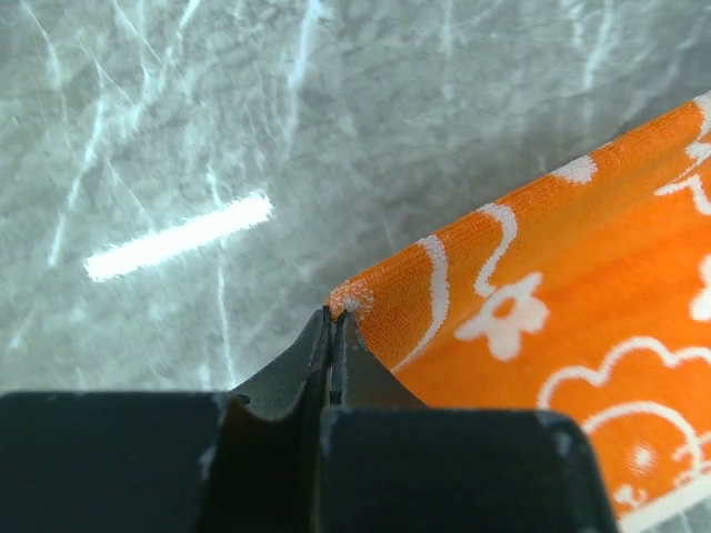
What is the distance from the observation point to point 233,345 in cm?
21.7

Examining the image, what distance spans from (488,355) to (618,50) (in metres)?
0.174

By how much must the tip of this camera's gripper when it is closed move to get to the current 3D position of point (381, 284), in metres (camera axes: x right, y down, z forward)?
(0.016, -0.012, 0.003)

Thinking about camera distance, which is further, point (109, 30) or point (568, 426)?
point (109, 30)

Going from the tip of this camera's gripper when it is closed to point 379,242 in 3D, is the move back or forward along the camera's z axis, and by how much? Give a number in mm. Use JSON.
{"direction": "forward", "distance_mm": 71}

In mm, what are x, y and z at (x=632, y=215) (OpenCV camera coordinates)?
(145, -28, 223)

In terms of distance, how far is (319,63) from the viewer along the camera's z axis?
209 millimetres

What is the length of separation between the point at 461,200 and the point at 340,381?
6.23 inches

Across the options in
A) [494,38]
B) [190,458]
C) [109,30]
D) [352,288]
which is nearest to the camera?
[190,458]

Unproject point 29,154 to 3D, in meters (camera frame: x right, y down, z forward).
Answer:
(-0.150, -0.053, 0.198)

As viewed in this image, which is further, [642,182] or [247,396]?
[642,182]

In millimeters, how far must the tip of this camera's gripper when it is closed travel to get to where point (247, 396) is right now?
74

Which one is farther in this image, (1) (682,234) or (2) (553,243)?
(1) (682,234)

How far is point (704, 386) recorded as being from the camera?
0.797 ft

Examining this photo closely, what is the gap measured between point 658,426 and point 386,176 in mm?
207

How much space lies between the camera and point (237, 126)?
0.681ft

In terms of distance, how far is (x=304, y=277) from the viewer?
8.58 inches

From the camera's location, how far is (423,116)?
21.7cm

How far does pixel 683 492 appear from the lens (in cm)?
24.7

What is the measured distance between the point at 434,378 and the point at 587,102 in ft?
0.541

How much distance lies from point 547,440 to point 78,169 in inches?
9.02

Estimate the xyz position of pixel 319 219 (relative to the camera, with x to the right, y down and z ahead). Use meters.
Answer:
(-0.017, -0.025, 0.216)

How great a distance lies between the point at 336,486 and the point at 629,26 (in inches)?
11.13

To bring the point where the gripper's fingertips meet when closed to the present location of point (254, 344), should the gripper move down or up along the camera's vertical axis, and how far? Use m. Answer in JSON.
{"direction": "down", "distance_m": 0.020}

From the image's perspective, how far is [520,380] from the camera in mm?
228

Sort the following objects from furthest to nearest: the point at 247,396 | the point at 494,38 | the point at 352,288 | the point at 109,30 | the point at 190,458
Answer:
1. the point at 494,38
2. the point at 109,30
3. the point at 352,288
4. the point at 247,396
5. the point at 190,458

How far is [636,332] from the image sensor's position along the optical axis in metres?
0.235
